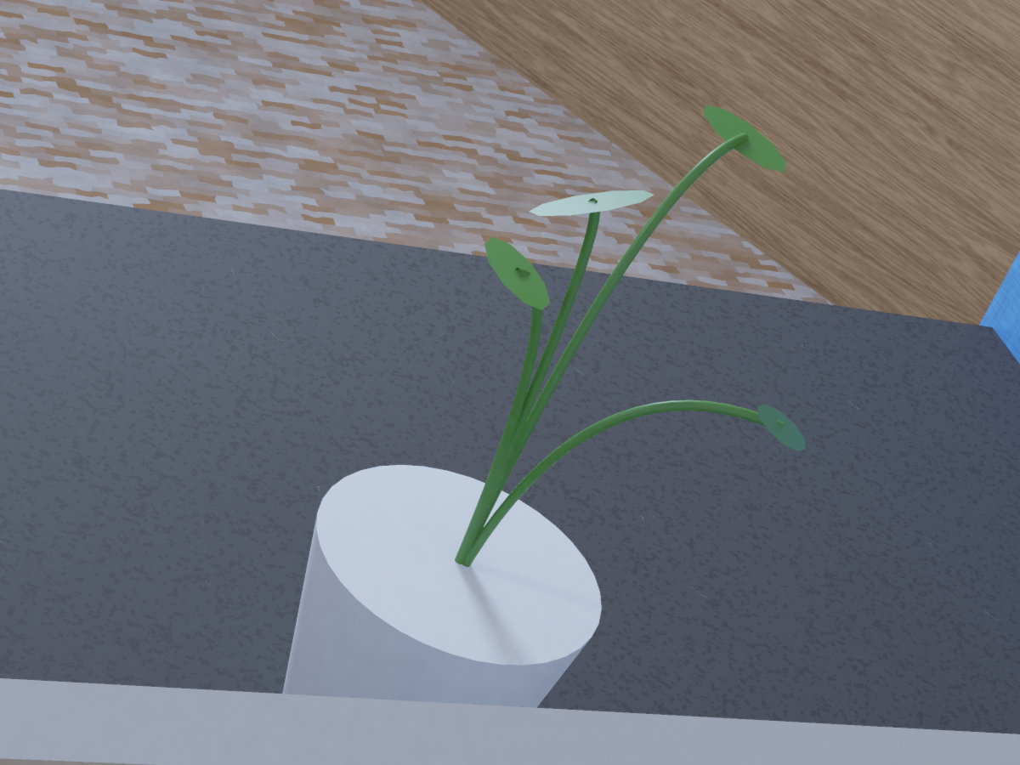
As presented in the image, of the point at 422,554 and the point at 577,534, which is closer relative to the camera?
the point at 422,554

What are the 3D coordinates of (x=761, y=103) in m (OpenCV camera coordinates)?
(0.327, -0.364, 3.519)

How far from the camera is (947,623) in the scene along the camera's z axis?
136.7 cm

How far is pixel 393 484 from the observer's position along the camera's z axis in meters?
1.09

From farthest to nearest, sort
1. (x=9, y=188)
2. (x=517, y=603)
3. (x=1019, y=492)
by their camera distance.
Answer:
(x=9, y=188) → (x=1019, y=492) → (x=517, y=603)

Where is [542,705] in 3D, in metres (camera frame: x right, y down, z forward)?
(0.014, 0.142, 1.192)

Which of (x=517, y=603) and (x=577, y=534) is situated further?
(x=577, y=534)

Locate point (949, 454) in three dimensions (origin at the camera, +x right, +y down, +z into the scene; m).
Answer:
(0.246, 0.040, 1.511)

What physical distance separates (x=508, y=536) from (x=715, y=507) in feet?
0.99

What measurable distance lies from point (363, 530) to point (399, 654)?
0.197ft

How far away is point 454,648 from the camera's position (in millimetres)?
1020

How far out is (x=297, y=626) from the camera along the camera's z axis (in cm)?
108.0

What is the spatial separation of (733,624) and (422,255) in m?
0.30

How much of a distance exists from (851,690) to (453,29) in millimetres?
2592

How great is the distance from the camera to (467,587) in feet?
3.46

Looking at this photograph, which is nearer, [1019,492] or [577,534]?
[577,534]

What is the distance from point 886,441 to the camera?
149.7 centimetres

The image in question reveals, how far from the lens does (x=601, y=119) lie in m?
3.68

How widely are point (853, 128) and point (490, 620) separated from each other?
2477 mm

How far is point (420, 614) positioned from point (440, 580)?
0.084 ft

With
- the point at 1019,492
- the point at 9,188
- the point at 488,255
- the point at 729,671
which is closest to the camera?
the point at 488,255

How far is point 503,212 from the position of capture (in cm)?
339.9

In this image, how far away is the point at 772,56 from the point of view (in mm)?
3493
